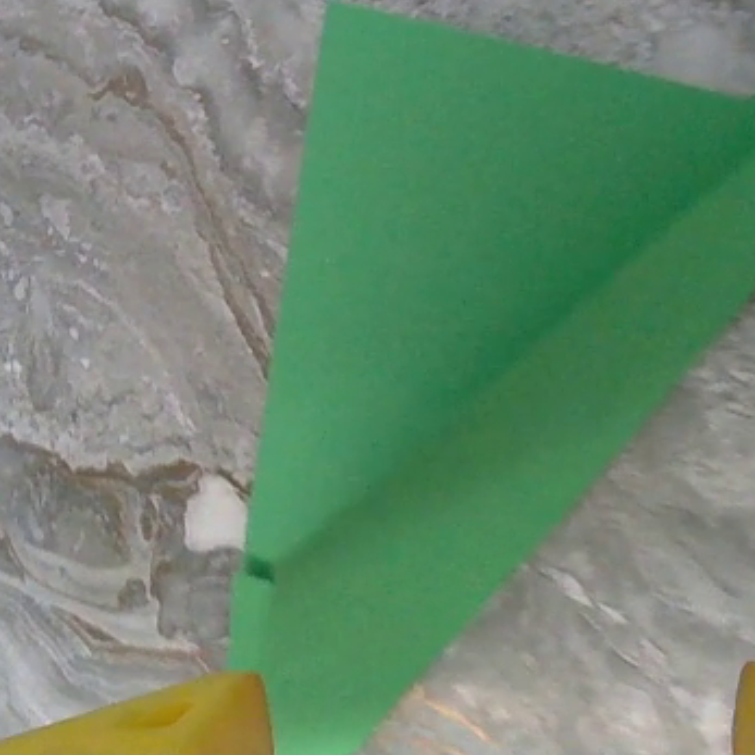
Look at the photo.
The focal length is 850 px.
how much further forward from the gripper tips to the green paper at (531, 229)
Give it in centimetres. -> 7.0 centimetres
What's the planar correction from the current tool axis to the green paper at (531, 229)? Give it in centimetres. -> right: 0.5 centimetres; up: 3.5 centimetres
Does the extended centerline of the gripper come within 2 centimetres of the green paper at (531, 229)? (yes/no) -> no
